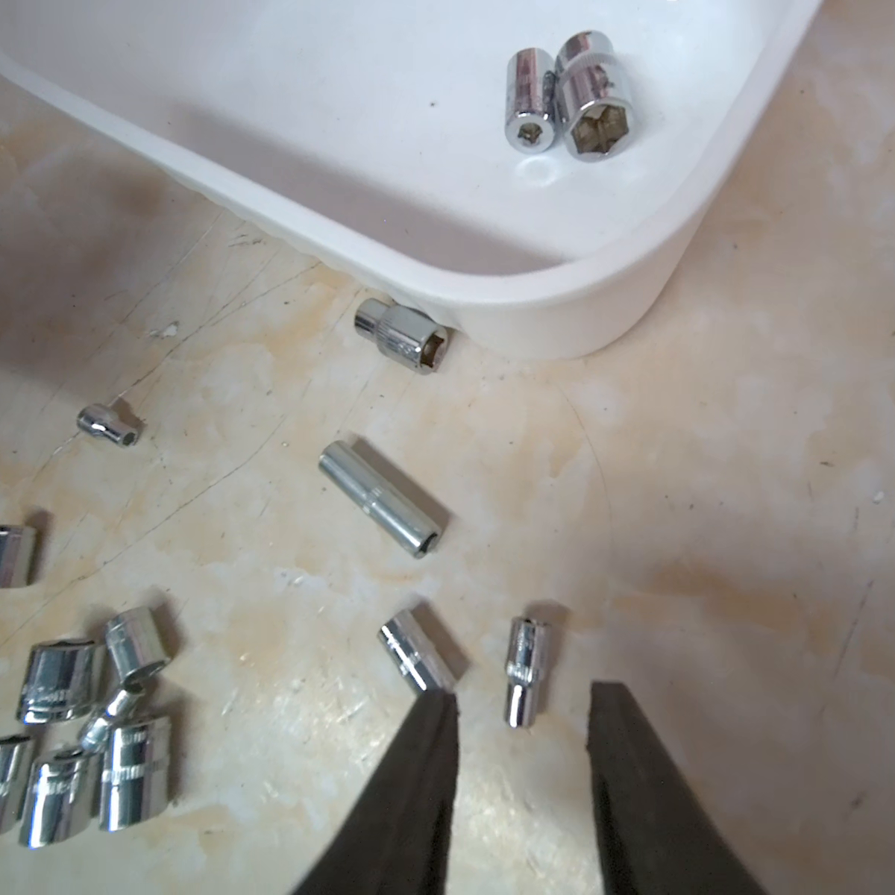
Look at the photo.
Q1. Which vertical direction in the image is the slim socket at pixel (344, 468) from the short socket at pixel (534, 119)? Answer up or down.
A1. down

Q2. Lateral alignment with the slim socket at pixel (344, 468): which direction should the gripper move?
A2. left

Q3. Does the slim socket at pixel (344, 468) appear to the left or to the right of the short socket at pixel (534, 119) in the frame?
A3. left

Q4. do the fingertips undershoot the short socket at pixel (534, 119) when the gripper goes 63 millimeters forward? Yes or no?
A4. yes

